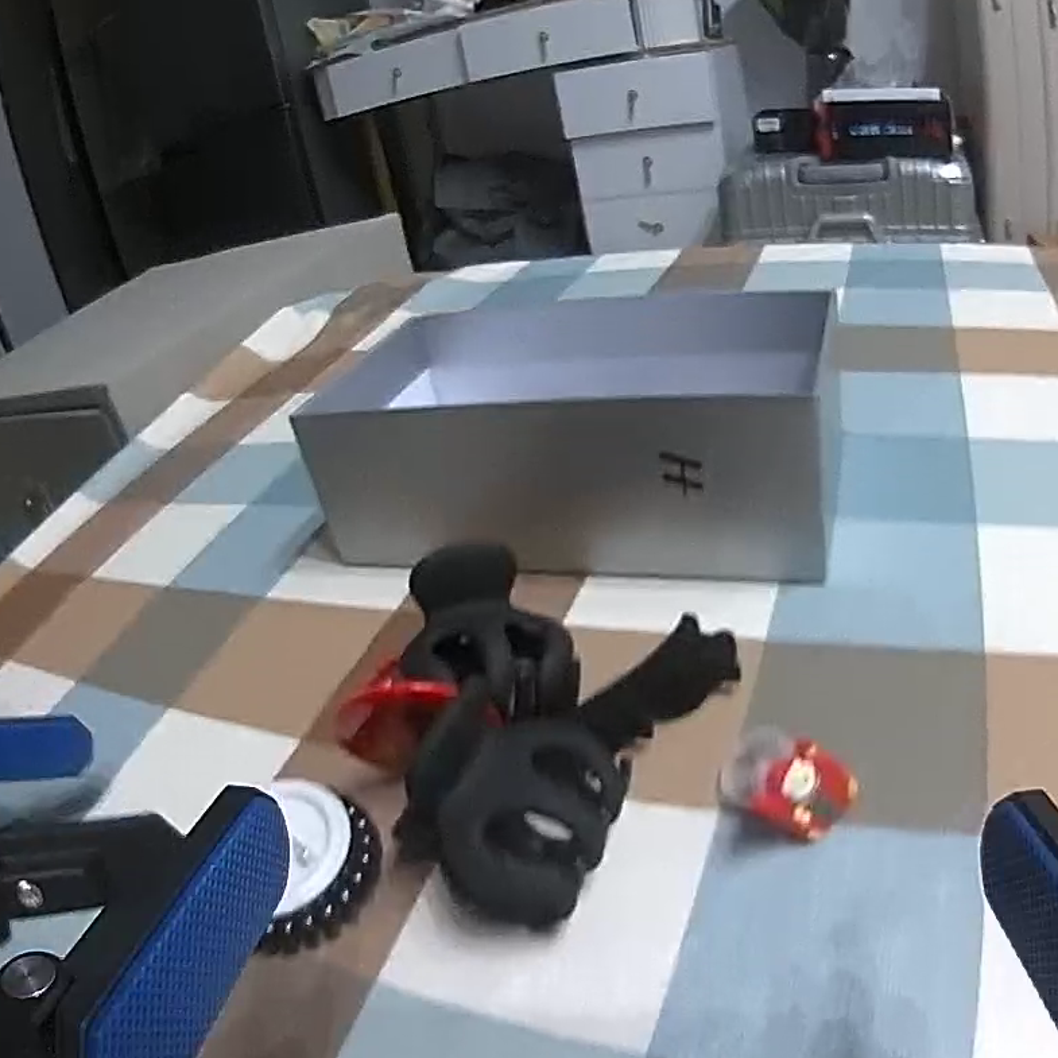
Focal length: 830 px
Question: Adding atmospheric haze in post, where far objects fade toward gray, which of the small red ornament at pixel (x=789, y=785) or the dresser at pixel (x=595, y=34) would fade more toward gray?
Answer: the dresser

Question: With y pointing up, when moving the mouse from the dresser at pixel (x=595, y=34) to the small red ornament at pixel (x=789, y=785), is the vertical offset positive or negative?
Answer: negative

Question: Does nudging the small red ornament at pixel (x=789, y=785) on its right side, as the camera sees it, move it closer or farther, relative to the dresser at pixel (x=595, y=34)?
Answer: closer

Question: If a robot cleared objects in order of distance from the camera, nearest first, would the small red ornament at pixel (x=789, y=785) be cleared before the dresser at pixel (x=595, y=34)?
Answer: yes

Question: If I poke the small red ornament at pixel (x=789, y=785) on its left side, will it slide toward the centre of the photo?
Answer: no

